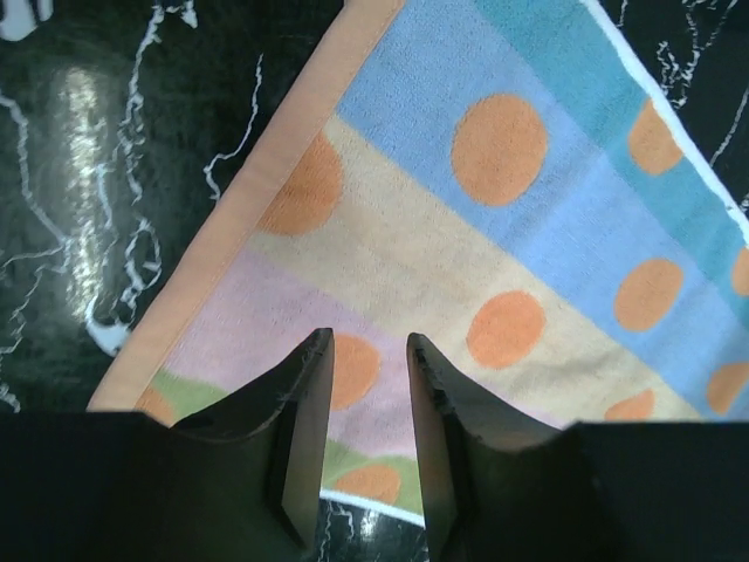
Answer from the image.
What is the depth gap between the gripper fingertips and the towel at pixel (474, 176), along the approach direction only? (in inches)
2.9
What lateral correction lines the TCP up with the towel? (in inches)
right: 1.7
